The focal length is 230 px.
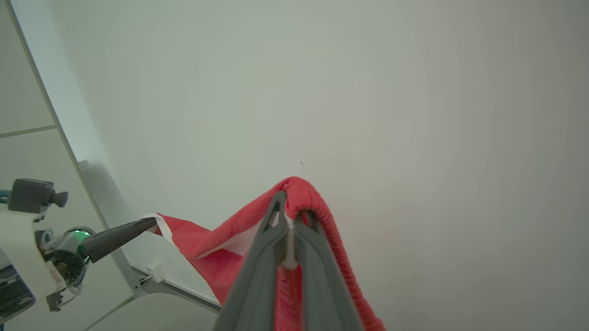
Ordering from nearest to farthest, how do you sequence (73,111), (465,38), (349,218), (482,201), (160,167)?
1. (465,38)
2. (482,201)
3. (349,218)
4. (160,167)
5. (73,111)

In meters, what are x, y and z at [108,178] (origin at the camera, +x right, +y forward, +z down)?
(-0.848, 1.012, 0.054)

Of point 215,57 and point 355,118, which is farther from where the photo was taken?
point 215,57

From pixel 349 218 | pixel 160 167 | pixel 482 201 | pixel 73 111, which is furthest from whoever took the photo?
pixel 73 111

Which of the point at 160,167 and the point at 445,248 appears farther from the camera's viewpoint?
the point at 160,167

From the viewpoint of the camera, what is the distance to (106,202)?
100.3 cm

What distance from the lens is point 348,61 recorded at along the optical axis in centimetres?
31.4

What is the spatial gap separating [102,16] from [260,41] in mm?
586

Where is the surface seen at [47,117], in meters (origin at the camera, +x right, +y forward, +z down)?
(-0.880, 0.760, -0.177)

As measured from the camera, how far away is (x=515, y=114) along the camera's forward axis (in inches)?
9.33

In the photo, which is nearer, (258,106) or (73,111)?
(258,106)

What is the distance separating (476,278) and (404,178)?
0.600ft

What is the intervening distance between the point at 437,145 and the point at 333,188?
0.572 ft

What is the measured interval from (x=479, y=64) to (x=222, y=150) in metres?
0.481

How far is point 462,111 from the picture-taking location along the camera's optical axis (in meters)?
0.263

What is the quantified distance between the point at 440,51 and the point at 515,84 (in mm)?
84

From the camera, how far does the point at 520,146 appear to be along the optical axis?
0.244 metres

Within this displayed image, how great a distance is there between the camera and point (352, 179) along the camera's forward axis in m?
0.376

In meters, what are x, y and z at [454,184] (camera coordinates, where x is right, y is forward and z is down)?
(0.215, 0.295, 0.024)

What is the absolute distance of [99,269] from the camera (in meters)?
0.917

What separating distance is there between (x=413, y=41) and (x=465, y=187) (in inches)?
7.80

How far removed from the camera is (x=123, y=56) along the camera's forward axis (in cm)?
62.0

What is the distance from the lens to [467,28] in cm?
23.4
